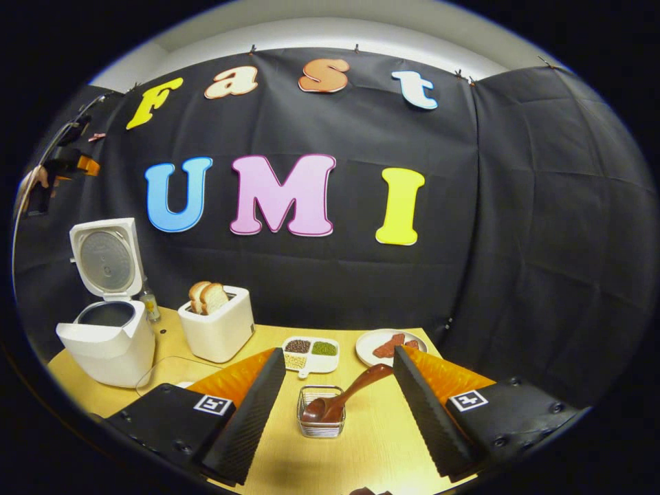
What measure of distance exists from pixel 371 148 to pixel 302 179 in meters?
0.276

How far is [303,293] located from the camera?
763mm

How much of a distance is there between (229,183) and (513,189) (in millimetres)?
1062

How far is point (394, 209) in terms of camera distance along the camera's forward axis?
743 millimetres

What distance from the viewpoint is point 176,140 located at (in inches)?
24.08

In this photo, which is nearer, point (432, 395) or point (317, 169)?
point (432, 395)

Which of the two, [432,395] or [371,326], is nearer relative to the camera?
[432,395]

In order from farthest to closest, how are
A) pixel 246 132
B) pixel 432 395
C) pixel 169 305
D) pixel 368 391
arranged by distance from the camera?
pixel 169 305 → pixel 246 132 → pixel 368 391 → pixel 432 395

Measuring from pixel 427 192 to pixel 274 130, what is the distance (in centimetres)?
61.0

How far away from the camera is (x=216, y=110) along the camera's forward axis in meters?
0.613

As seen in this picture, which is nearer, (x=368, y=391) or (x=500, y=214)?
(x=368, y=391)

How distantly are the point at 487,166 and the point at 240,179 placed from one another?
3.253 feet

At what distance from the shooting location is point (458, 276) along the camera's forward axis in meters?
0.816

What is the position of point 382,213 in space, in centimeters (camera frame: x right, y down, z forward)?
(18.1, -13.4, 74.2)

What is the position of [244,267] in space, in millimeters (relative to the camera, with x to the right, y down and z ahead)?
(-299, 79, 731)

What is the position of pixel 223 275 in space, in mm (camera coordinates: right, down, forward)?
(-383, 111, 728)

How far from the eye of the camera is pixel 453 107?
0.696m

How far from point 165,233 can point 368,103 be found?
0.959 meters

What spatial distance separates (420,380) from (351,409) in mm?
364

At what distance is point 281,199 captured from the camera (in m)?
0.704

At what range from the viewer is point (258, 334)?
60.9 centimetres

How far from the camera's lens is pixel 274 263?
73.8 cm

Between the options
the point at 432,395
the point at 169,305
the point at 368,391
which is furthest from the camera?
the point at 169,305
